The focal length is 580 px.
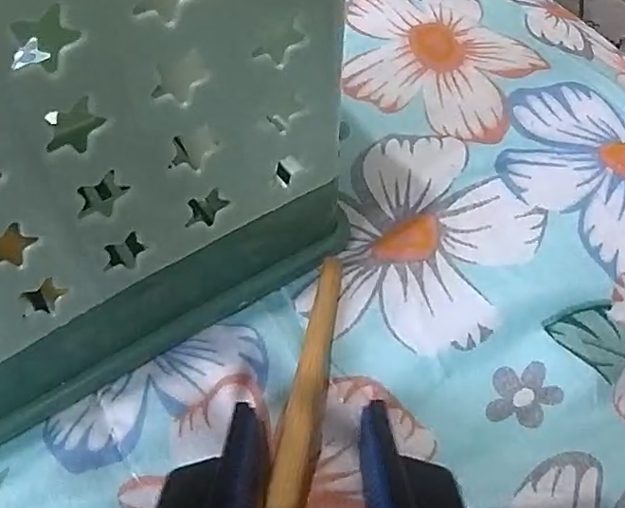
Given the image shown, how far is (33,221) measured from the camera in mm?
89

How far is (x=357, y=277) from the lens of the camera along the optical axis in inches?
5.45

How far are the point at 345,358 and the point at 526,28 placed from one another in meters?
0.142

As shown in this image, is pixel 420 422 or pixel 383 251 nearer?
pixel 420 422

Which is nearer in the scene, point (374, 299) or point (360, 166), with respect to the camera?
point (374, 299)

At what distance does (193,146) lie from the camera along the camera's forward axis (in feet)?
0.330

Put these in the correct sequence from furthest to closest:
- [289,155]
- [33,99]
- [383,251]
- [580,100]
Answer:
[580,100]
[383,251]
[289,155]
[33,99]

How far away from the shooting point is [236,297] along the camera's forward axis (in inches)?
5.18

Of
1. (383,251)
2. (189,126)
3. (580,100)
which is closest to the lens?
(189,126)

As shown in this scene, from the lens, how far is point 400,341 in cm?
13.0

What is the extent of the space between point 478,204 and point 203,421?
8.9cm

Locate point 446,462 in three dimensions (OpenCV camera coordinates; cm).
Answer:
(2.8, 4.3, 11.4)

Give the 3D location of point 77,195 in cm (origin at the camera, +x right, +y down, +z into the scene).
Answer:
(-3.9, -1.0, 9.2)

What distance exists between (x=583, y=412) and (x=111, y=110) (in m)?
0.115

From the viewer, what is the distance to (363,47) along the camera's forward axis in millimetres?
180

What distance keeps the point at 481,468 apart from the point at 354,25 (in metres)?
0.142

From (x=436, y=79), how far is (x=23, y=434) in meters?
0.152

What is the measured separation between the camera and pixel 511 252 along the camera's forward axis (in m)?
0.143

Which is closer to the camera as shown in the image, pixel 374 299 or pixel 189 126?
pixel 189 126

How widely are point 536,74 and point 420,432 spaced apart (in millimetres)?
123

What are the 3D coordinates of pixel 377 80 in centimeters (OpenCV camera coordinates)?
(2.0, -5.4, 17.5)

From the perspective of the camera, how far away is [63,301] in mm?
106

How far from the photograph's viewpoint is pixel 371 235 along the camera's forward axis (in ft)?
0.477
